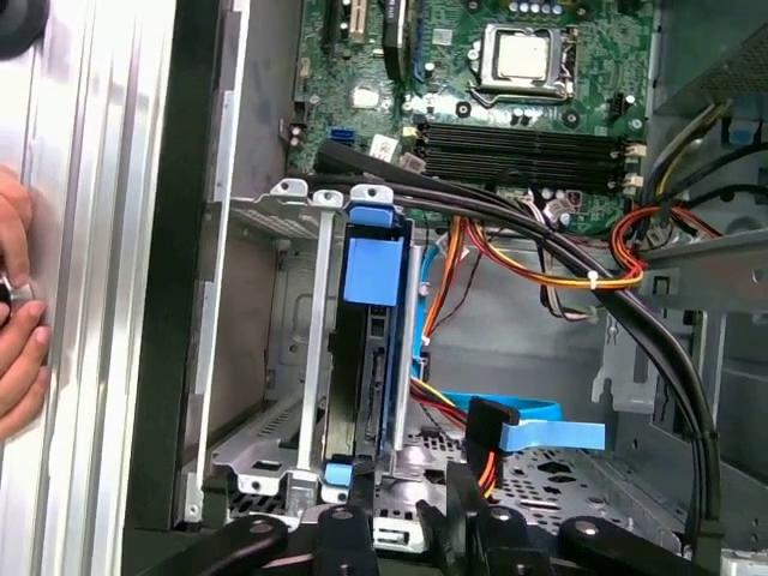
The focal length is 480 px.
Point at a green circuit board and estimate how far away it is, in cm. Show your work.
Location: (345, 89)
Edges: (297, 85), (647, 85)
Span in the image = 647 - 297 = 350 px
Physical span ≈ 24.7 cm
Distance from the camera = focal length · physical span / span in the image = 480 · 24.7 / 350 = 33.9 cm
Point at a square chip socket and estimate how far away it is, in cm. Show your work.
Location: (519, 63)
Edges: (469, 64), (574, 69)
Span in the image = √((574 - 469)² + (69 - 64)²) = 105 px
Physical span ≈ 7.3 cm
Distance from the camera = focal length · physical span / span in the image = 480 · 7.3 / 105 = 33.4 cm
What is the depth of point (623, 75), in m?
0.33
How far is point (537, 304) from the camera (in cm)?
34.7
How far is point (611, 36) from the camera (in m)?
0.33
